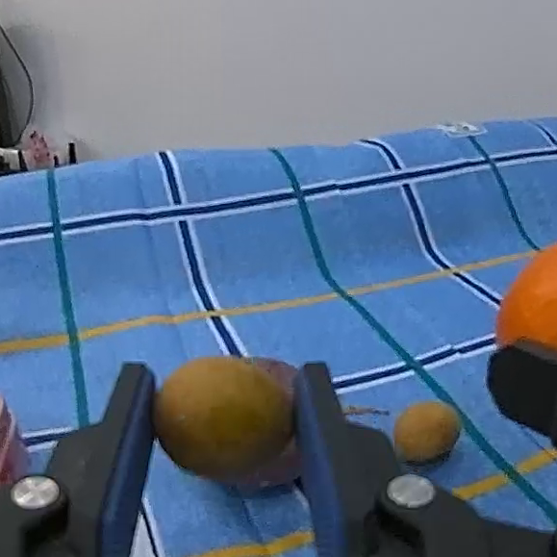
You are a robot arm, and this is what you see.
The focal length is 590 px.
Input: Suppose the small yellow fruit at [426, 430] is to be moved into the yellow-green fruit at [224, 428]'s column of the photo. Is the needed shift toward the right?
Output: No
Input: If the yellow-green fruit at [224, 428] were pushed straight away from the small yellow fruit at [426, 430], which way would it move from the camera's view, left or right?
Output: Left
